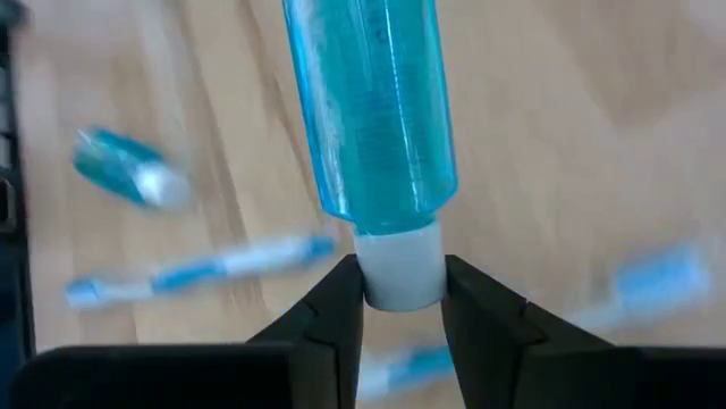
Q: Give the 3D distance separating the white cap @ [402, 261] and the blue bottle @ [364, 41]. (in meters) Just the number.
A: 0.048
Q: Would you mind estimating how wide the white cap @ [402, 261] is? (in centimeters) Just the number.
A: 1.9
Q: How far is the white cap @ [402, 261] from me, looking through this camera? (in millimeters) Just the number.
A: 84
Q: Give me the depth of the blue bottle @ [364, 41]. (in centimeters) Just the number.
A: 7.6
